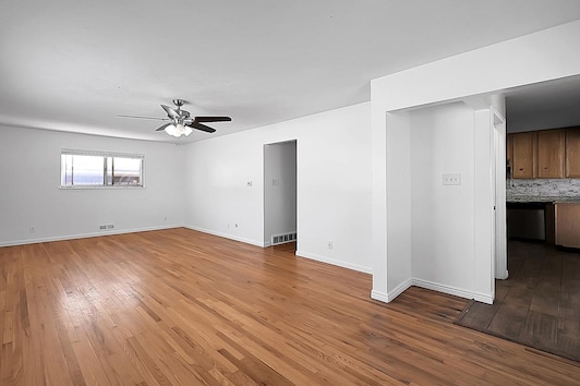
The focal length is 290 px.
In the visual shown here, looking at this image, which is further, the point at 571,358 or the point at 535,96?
the point at 535,96

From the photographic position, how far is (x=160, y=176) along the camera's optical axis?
310 inches

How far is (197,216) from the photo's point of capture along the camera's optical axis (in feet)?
25.5

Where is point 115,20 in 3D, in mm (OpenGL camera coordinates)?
(-1249, 1233, -1930)

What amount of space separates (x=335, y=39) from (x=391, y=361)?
2.50 m

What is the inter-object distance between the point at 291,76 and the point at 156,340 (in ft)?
9.34

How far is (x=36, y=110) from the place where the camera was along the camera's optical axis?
172 inches

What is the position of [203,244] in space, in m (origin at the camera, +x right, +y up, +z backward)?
(-1.83, -1.07, -5.99)

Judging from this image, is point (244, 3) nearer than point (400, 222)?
Yes

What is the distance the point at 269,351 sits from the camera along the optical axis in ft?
7.44

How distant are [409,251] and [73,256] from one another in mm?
5455

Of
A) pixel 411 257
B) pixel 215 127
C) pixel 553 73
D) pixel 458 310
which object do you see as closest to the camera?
pixel 553 73

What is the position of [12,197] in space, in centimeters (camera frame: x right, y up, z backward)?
(-573, -9, -569)

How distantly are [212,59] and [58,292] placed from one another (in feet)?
10.6

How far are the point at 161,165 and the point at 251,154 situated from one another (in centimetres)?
324

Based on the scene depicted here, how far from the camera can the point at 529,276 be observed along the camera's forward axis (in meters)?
4.06

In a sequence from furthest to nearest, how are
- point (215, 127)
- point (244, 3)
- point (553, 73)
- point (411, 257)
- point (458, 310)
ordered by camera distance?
point (215, 127), point (411, 257), point (458, 310), point (553, 73), point (244, 3)

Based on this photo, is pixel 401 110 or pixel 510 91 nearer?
pixel 510 91

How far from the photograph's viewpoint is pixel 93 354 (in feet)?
7.11

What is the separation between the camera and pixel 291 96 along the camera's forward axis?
387 centimetres

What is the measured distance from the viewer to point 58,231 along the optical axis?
626 centimetres

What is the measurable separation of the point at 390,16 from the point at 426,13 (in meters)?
0.24

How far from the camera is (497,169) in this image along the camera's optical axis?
384 cm
